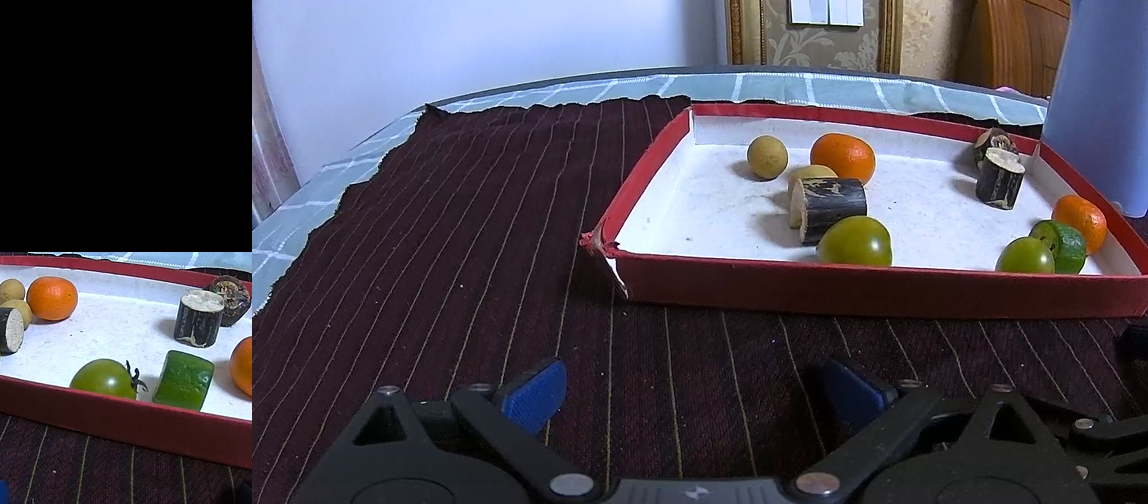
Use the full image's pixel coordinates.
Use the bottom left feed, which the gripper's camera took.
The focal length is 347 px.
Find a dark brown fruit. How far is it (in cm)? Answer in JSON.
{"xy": [232, 294], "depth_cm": 26.7}
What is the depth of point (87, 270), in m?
0.321
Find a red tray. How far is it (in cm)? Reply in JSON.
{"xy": [181, 436], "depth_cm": 16.0}
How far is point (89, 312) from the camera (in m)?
0.296
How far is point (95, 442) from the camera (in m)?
0.178
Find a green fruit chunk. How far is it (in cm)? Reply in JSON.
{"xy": [183, 379], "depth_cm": 17.6}
